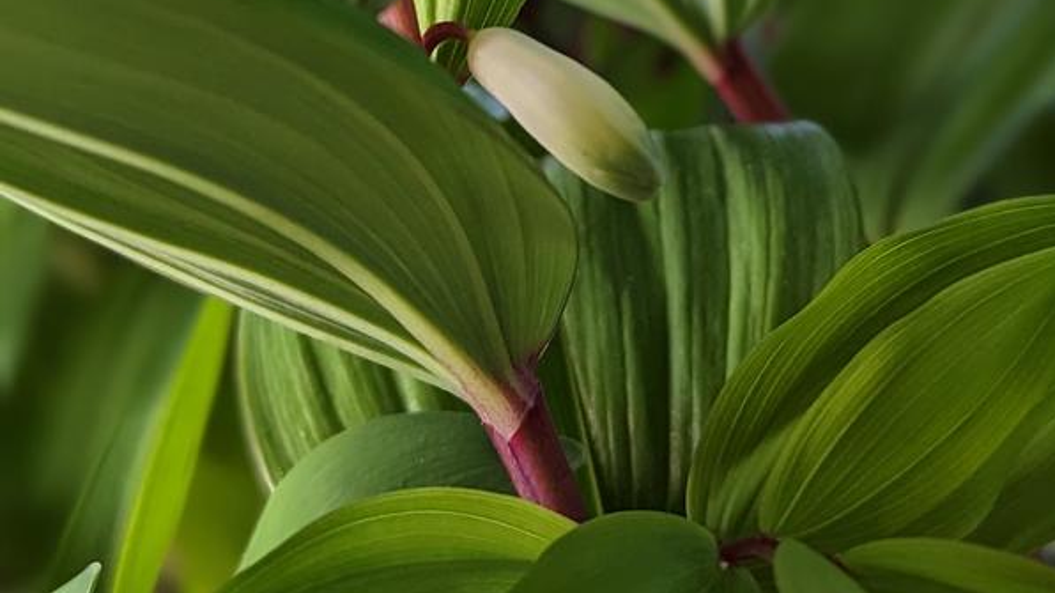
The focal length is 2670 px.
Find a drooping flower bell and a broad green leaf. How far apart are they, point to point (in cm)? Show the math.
Drooping flower bell: at (567, 112), depth ≈ 20.4 cm
Broad green leaf: at (887, 310), depth ≈ 21.9 cm
Offset across the image ≈ 3.1 cm
Depth offset = 21.9 - 20.4 = 1.5 cm
Straight-line distance = sqrt(offset across the image^2 + depth offset^2) = sqrt(3.1^2 + 1.5^2) = 3.4 cm
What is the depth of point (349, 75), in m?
0.189
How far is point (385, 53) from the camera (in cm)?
18.7
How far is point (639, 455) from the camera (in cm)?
23.4
